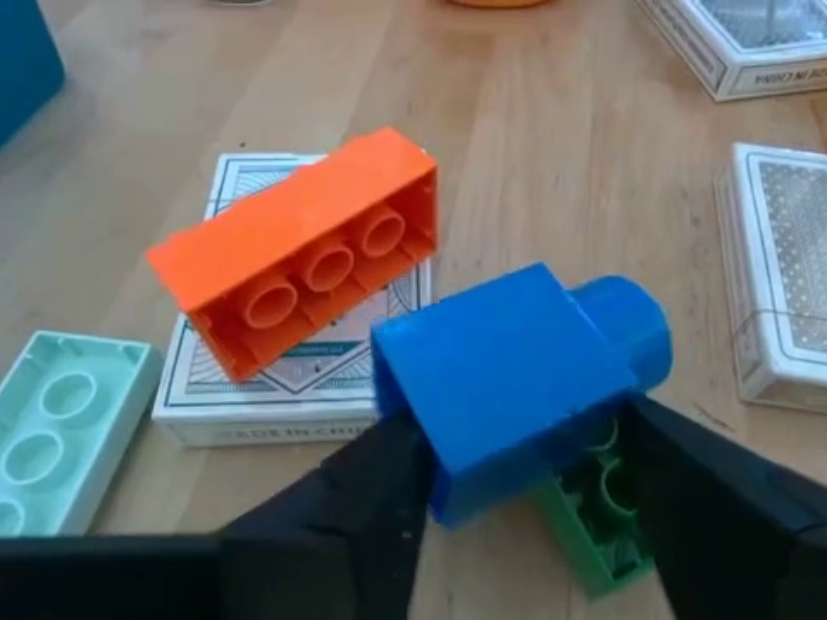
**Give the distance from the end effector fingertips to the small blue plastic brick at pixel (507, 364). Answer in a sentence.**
The straight-line distance between the gripper tips and the small blue plastic brick at pixel (507, 364) is 0.7 in.

